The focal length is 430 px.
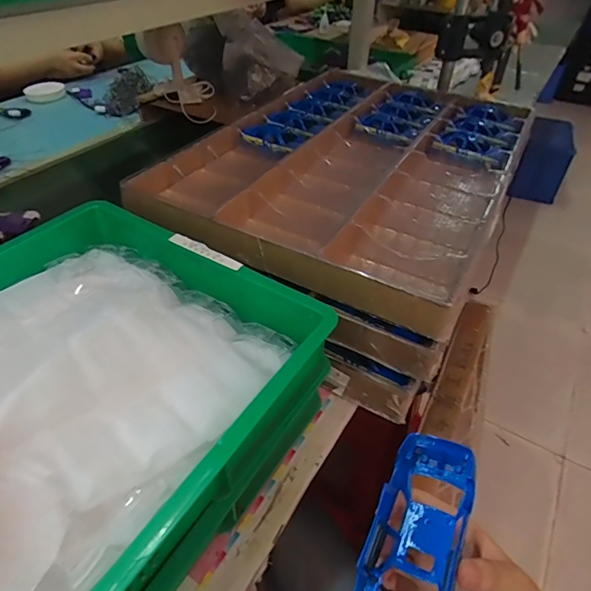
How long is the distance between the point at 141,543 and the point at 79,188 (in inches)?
58.24

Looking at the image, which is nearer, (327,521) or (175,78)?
(327,521)

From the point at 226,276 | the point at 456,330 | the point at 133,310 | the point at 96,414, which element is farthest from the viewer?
the point at 456,330

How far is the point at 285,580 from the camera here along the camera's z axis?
58.3 cm

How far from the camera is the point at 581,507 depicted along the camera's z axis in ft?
3.972

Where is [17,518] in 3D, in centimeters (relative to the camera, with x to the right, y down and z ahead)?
(-17.7, 14.2, 27.3)

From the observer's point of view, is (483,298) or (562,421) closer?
(562,421)

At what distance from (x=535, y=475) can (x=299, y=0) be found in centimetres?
238.5

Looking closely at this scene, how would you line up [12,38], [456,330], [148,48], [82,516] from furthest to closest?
1. [12,38]
2. [148,48]
3. [456,330]
4. [82,516]

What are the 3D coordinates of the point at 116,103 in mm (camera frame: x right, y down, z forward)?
(-492, -528, 1179)

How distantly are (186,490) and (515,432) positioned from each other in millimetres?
1341

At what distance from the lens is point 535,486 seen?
1.238m

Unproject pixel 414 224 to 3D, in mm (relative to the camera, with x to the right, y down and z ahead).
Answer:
(158, -95, 570)

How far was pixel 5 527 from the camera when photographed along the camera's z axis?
0.270 metres

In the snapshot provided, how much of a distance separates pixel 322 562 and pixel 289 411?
296 mm

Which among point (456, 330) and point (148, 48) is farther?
point (148, 48)

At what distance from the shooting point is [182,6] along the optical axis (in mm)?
1122

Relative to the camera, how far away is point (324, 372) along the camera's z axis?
46.9cm

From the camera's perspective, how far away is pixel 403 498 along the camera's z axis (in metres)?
0.302

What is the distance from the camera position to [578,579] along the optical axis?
108.1cm

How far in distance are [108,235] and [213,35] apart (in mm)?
787

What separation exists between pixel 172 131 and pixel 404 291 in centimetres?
96.7

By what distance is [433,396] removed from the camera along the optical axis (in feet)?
2.164
